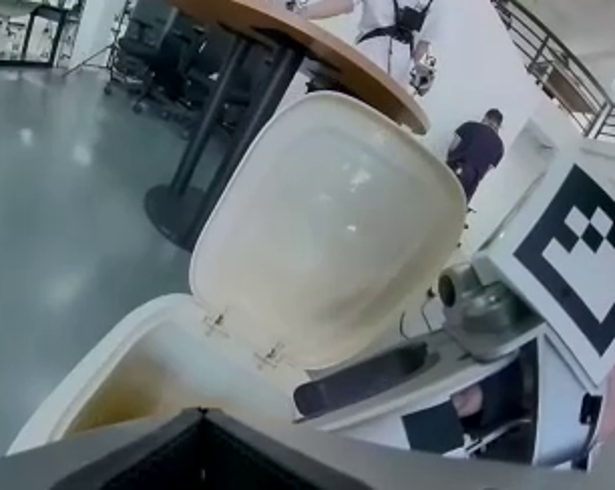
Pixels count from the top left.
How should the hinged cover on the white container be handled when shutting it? Lower it gently by its free edge, keeping the gripper clear of the hinges.
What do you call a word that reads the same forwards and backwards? A word that reads the same in both directions is called a palindrome.
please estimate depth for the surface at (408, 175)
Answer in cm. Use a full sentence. Seen from the camera, the surface at (408, 175) lies at a depth of 24.5 cm.
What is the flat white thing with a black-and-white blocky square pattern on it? A printed visual marker
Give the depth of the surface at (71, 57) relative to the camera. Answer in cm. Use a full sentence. The range from the camera to the surface at (71, 57) is 202.6 cm.
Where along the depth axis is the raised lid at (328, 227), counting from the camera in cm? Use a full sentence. In camera coordinates, the raised lid at (328, 227) has a depth of 27.1 cm.
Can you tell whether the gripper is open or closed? No, only a dark edge shows at the bottom of the view, so it isn't clear whether the gripper is open or closed.
